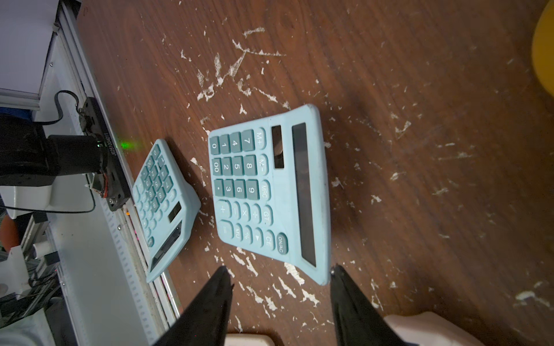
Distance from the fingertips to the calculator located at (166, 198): twenty-one centimetres.
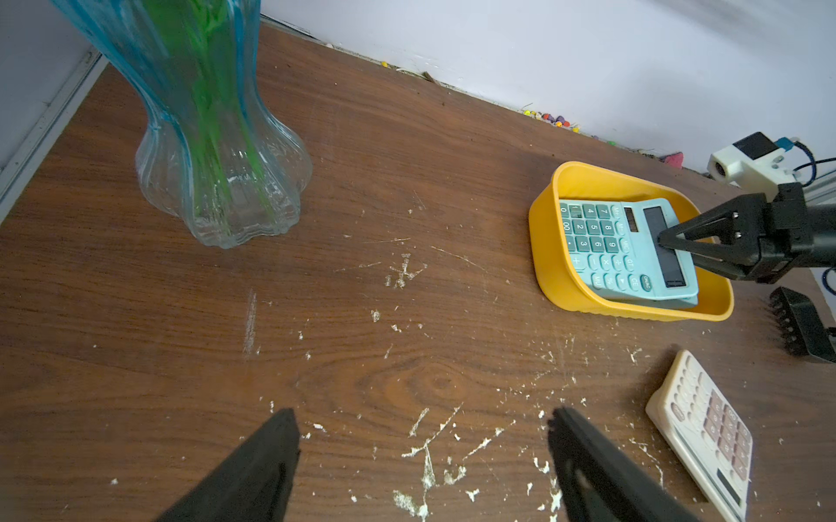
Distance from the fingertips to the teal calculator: thirty-four centimetres.
